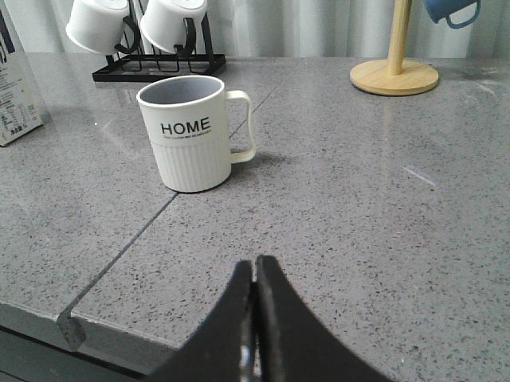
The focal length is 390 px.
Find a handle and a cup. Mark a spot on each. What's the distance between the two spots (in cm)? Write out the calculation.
Handle: at (247, 155), depth ≈ 41.9 cm
Cup: at (183, 109), depth ≈ 34.2 cm
Difference in the image plane ≈ 6.5 cm
Depth difference = 41.9 - 34.2 = 7.7 cm
Straight-line distance = √(difference in the image plane² + depth difference²) = √(6.5² + 7.7²) = 10.1 cm
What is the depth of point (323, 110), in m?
0.539
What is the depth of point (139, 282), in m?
0.299
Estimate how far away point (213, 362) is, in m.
0.065
